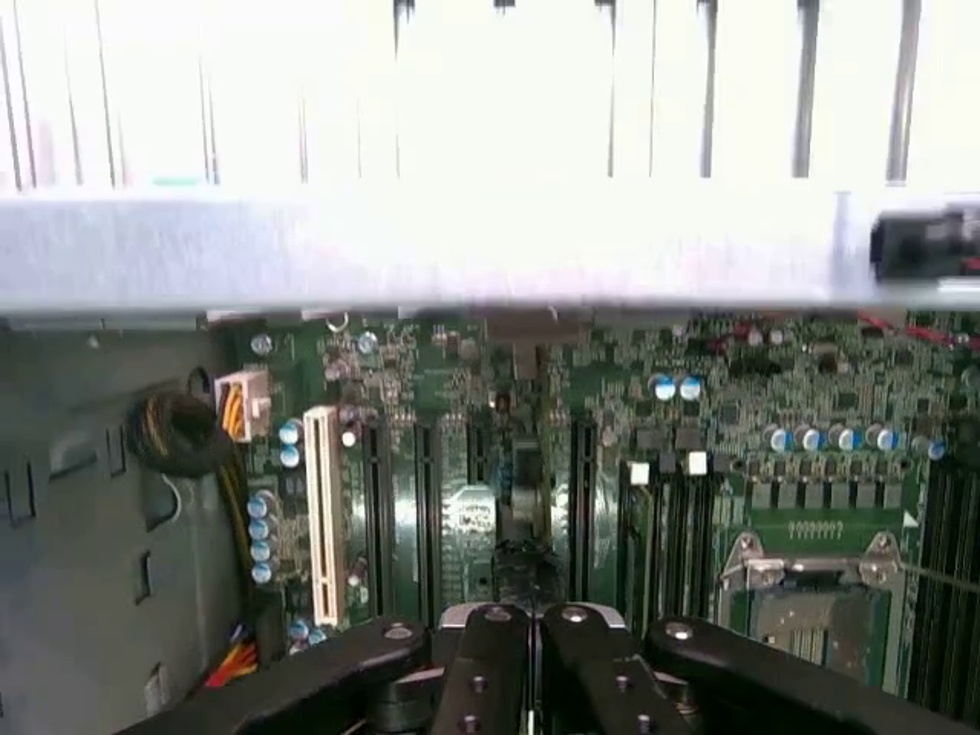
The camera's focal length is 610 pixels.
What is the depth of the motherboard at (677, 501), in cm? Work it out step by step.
Physical size ≈ 27.0 cm
Edge pixels: (252, 498), (927, 503)
Apparent size = √((927 - 252)² + (503 - 498)²) = 675 px
Depth = focal length × physical size / apparent size = 610 × 27.0 / 675 = 24.4 cm
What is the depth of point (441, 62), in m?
0.238
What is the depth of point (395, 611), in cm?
24.8
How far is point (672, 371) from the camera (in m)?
0.234
